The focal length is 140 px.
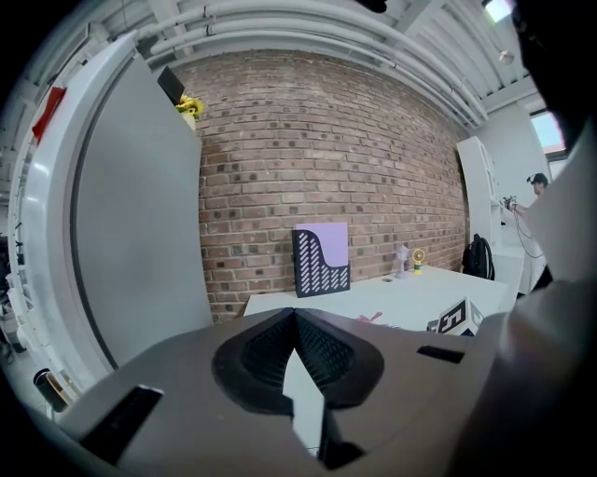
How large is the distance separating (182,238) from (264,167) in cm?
48.8

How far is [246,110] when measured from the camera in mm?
610

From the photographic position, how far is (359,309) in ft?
1.551

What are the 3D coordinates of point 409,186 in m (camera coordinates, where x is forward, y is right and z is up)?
(0.799, 0.777, 0.356)

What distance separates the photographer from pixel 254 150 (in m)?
0.633

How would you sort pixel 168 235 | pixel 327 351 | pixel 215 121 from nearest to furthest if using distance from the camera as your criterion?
pixel 327 351, pixel 168 235, pixel 215 121

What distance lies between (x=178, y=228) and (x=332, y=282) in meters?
0.671

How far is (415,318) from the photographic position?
34.9 centimetres

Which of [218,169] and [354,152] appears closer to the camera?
[218,169]

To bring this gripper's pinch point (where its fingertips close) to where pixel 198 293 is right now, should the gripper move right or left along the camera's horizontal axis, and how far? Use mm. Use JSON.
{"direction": "left", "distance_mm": 420}

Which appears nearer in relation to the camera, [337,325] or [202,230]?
[337,325]

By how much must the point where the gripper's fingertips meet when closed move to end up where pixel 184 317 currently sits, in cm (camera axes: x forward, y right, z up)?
(25.8, -39.7, -22.1)

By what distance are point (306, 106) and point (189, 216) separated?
87.1cm

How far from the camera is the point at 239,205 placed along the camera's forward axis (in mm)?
637

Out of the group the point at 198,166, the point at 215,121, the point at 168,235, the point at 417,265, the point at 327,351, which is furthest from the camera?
the point at 417,265

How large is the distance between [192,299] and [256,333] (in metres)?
0.570

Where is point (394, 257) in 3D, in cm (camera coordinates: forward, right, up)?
(79.6, 62.0, -12.9)

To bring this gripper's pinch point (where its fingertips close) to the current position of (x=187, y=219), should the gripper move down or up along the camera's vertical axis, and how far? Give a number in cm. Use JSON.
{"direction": "up", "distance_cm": 12.5}

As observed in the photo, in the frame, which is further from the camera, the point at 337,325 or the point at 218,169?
the point at 218,169

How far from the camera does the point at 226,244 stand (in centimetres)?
63.6

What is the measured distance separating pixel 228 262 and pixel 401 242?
1039mm

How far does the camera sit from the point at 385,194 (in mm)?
765

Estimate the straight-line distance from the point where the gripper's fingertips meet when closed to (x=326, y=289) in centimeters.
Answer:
57.1

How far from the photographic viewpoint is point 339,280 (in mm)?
642

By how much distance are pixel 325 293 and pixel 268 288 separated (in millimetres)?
281

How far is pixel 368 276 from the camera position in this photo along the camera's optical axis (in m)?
0.769

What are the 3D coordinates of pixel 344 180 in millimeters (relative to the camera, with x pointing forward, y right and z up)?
(716, 258, 315)
